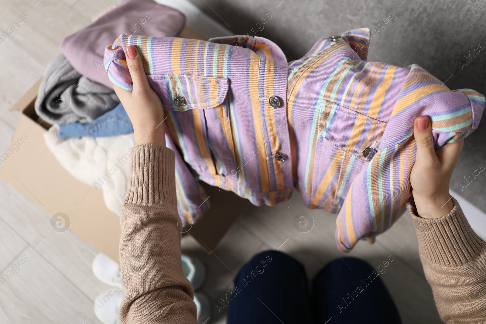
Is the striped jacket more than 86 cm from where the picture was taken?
no
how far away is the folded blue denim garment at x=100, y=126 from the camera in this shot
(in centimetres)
80.0
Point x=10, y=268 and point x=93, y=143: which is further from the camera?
point x=10, y=268
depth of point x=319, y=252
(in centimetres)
93.3
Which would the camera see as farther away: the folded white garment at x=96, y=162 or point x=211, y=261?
point x=211, y=261
